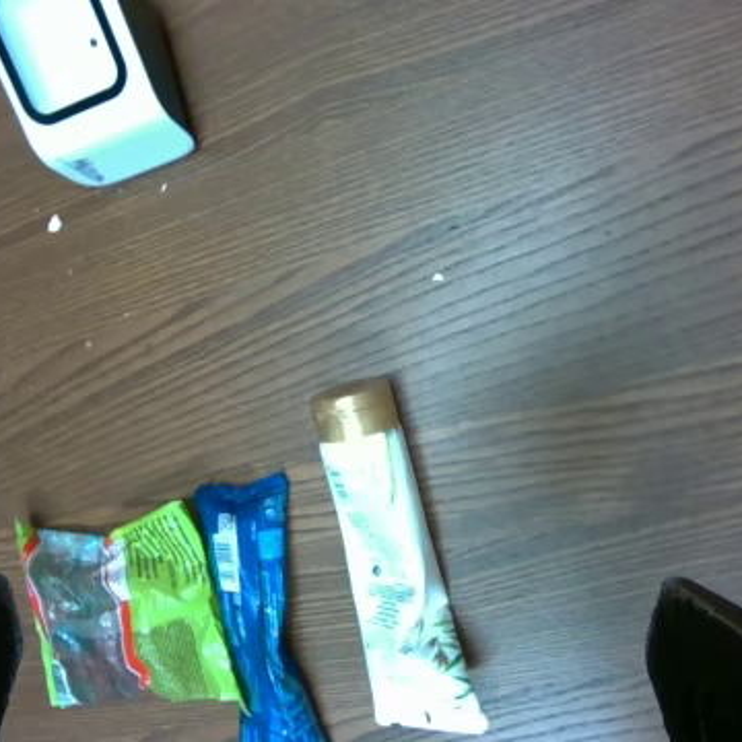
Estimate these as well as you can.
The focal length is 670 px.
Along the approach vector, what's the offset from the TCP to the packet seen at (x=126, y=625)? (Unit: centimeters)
27.4 cm
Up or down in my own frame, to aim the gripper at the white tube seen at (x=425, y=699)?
down
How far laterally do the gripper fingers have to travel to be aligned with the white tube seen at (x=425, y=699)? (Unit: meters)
0.054 m to the right
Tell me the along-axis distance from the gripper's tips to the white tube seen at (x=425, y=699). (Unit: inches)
7.8 in
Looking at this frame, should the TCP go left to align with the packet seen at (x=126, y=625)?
yes
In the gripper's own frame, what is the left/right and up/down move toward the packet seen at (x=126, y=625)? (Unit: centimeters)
14.3 cm to the left; 28.4 cm down
